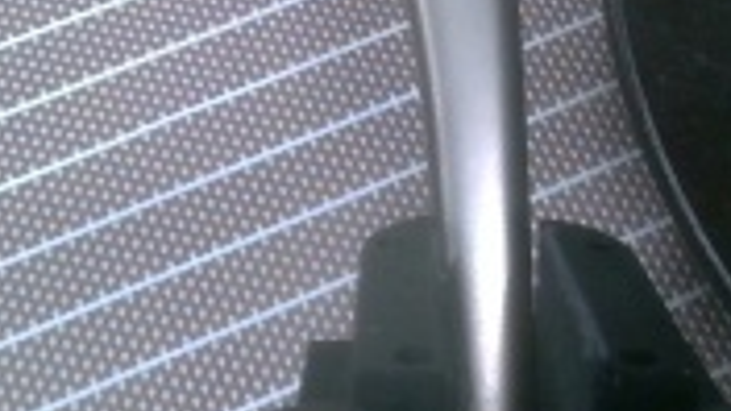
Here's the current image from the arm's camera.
1. Where in the image do you see a metal utensil, and how far from the camera (in millimetres)?
<458, 10>, 99 mm
2. Which has the larger depth value, pixel <542, 168> or pixel <488, 404>?
Pixel <542, 168>
